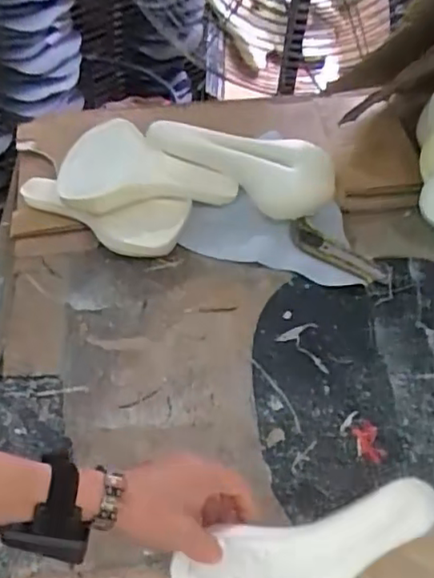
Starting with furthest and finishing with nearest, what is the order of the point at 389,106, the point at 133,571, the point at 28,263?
the point at 389,106
the point at 28,263
the point at 133,571

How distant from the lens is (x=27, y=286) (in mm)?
850

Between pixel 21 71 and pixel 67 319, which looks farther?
pixel 21 71

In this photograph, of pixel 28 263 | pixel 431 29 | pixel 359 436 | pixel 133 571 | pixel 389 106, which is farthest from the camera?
pixel 389 106

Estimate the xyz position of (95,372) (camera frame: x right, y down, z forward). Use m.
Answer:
(-0.147, 0.102, 0.744)

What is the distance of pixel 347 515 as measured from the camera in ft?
1.643

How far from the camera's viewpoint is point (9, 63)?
1.673 meters

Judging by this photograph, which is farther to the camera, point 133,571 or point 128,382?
point 128,382

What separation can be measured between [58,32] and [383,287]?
128.1 cm

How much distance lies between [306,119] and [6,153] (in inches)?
43.38

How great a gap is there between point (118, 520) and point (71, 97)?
163.6 cm

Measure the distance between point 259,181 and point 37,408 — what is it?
436 mm

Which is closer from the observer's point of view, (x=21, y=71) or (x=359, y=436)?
(x=359, y=436)

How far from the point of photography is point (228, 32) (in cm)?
126.3

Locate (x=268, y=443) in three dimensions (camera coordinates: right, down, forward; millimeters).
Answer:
(58, 175, 686)

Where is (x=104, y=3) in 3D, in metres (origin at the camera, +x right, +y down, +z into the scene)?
(-0.313, -0.789, 1.792)

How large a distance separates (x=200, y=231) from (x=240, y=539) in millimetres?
468

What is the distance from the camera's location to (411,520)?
0.489 m

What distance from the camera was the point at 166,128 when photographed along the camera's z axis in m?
0.864

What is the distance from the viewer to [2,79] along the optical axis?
169.8 centimetres

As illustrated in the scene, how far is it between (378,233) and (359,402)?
31.4 cm

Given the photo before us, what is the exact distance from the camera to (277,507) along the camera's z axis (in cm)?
65.0

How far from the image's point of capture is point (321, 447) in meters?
0.695
